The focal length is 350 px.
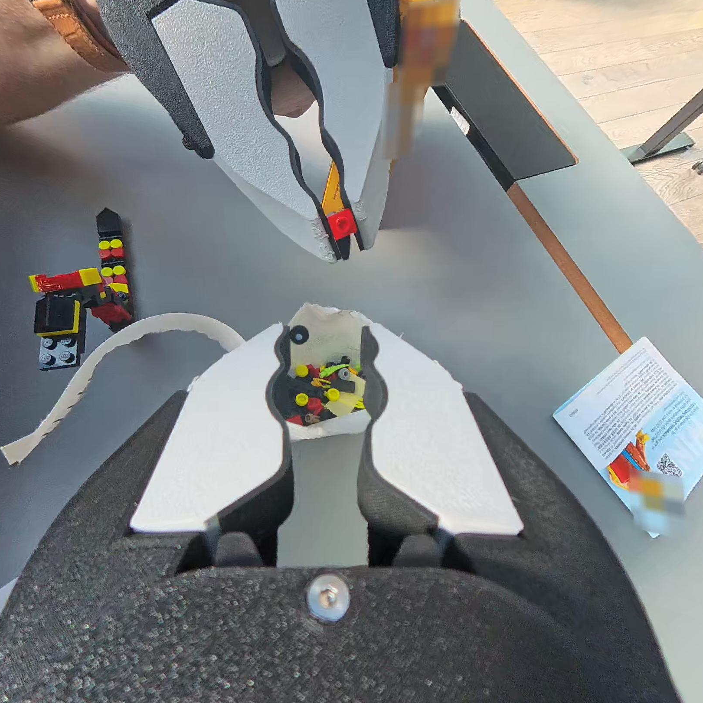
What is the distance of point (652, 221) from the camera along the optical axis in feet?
1.302

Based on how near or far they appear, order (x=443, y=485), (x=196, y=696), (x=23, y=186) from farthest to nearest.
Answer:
(x=23, y=186), (x=443, y=485), (x=196, y=696)

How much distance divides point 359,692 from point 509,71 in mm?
591

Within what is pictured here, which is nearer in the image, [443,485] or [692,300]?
[443,485]

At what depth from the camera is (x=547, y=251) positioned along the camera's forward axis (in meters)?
0.353

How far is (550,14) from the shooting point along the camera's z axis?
1.998m

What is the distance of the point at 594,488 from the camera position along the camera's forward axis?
273mm

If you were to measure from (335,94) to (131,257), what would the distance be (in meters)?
0.224

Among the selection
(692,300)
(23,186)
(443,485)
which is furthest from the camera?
(692,300)

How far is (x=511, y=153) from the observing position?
394 millimetres

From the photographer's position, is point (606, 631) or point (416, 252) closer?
point (606, 631)

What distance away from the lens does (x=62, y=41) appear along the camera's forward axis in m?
0.189

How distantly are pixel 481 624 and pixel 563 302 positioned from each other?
1.124ft

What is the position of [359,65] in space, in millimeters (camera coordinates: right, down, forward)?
(2, -90, 112)

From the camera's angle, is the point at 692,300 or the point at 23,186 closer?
the point at 23,186

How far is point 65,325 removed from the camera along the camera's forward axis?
0.153 metres

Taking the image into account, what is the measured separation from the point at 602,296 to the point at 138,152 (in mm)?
442

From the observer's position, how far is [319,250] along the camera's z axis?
132 millimetres

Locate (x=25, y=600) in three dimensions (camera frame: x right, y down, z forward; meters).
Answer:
(-0.049, 0.037, 0.048)

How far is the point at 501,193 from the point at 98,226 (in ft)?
1.208

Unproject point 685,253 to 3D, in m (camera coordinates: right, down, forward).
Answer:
(0.341, -0.100, 0.388)

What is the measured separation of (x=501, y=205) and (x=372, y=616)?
39.1cm

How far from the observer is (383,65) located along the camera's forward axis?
113 millimetres
